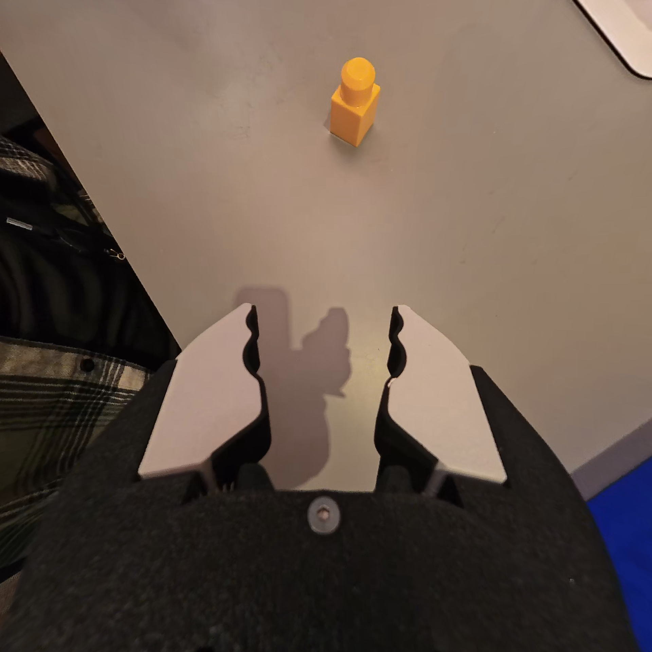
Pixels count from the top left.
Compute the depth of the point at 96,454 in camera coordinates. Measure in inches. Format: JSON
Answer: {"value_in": 2.4}
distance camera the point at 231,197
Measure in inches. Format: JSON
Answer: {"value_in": 10.5}
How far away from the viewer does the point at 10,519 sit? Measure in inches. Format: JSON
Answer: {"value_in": 8.7}
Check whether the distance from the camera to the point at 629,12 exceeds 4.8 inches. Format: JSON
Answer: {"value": true}
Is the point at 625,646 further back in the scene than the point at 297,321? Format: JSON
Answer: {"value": false}
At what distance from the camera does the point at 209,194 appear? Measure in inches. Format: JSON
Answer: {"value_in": 10.5}
